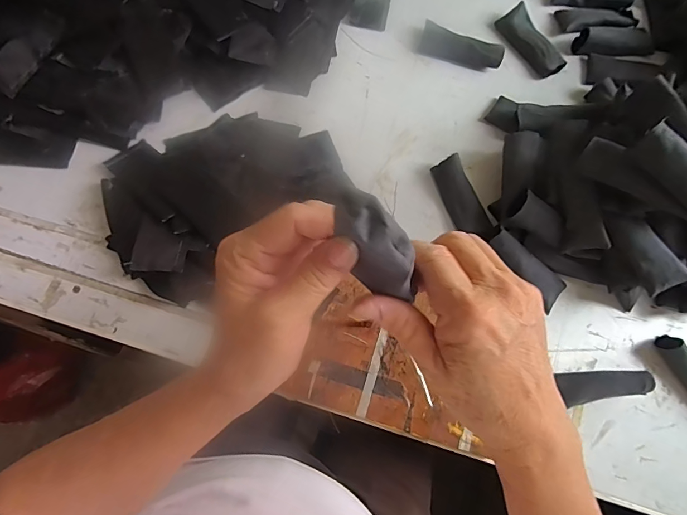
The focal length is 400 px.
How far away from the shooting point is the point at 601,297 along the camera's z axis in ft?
1.47

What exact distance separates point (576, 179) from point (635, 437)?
10.58 inches

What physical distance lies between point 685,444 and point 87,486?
1.737 ft

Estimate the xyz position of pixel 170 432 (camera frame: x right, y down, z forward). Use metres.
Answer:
(-0.092, 0.093, 0.211)

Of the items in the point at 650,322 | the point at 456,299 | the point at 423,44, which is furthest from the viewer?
the point at 423,44

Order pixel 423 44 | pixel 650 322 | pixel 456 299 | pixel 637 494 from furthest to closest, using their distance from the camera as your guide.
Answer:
pixel 423 44 > pixel 650 322 > pixel 637 494 > pixel 456 299

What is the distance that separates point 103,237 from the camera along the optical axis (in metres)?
0.44

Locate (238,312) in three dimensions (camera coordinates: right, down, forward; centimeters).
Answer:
(-4.9, 2.6, 18.6)

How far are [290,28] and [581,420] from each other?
55.3 cm

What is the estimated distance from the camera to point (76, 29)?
1.546ft

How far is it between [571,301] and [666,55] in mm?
381

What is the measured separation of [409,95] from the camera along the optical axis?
512 mm

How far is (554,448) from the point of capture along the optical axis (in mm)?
198

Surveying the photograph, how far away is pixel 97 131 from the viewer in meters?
0.47

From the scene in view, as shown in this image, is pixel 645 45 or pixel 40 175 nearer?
pixel 40 175

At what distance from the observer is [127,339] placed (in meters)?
0.42

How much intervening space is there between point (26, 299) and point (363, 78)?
1.524ft

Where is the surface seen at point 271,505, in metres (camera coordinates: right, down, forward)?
(-0.062, 0.211, 0.338)

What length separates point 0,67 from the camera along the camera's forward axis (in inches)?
18.29

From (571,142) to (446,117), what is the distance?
0.15 meters

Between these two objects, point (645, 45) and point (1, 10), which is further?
point (645, 45)

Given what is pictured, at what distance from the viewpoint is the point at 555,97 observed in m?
0.51

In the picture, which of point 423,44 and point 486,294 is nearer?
point 486,294
